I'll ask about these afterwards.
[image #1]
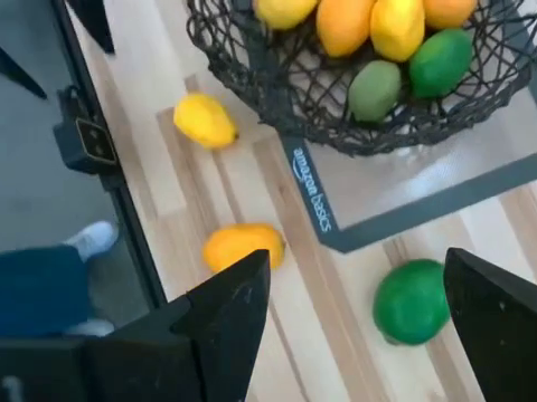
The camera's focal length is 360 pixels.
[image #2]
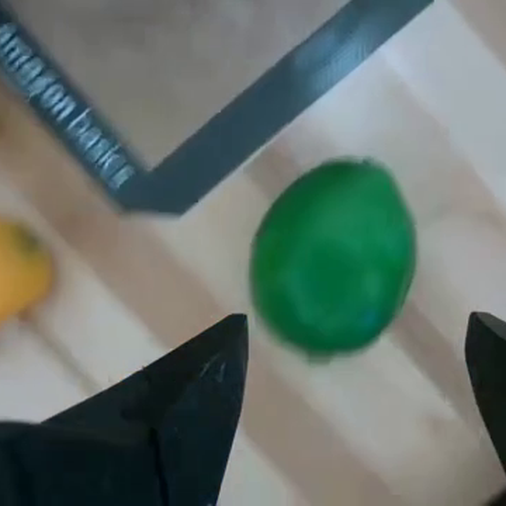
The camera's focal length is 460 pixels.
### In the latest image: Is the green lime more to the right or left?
Right

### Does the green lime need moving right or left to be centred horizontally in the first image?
Left

